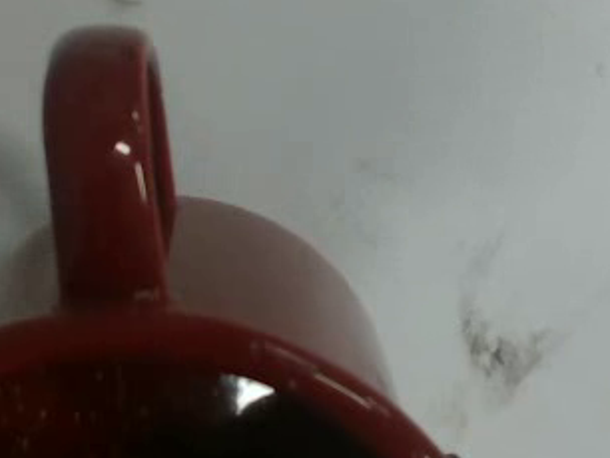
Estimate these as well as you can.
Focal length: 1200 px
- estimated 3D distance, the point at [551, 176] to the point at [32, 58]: 12 cm
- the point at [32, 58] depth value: 27 cm
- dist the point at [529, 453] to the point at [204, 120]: 11 cm
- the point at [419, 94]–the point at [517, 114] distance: 2 cm
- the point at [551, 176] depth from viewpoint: 27 cm
